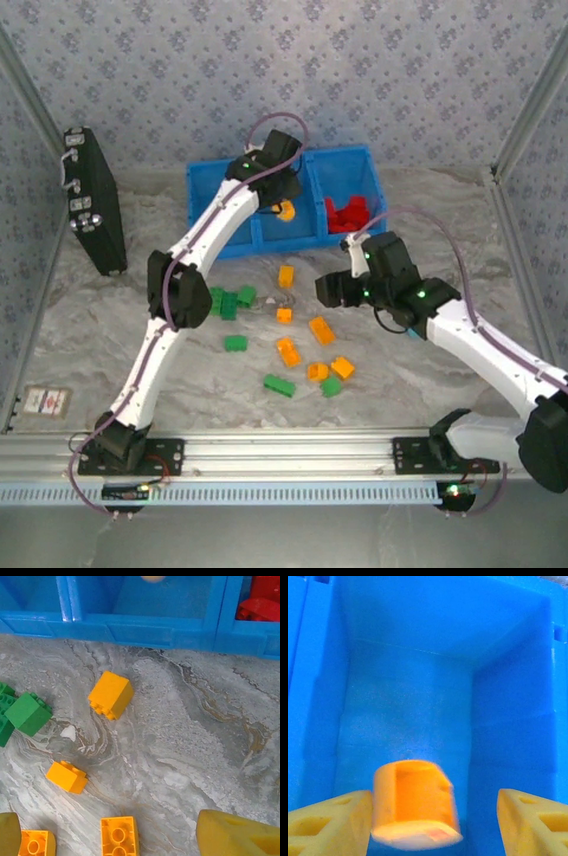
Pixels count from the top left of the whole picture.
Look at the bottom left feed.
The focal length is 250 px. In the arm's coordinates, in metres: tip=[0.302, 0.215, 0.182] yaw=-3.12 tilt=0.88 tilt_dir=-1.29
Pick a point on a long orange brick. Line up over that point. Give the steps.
Long orange brick: pixel (119, 847)
Going straight down, the gripper lands at: (158, 828)
Offset right in the image ≈ -0.033 m
Offset up in the image ≈ -0.015 m
Image right, in the arm's axes = (cos(yaw), sin(yaw)) = (cos(-3.12), sin(-3.12)) = (-1.000, -0.022)
Image up, in the arm's axes = (-sin(yaw), cos(yaw)) = (0.022, -1.000)
Move = offset right × image right + offset up × image up = -0.033 × (-1.000, -0.022) + (-0.015) × (0.022, -1.000) = (0.033, 0.016) m
Target = tip + move = (0.302, 0.215) + (0.033, 0.016) = (0.335, 0.231) m
Length of the move = √(0.033² + 0.016²) = 0.037 m
Lined up already (within 0.02 m)? 0.037 ≥ 0.02, so no
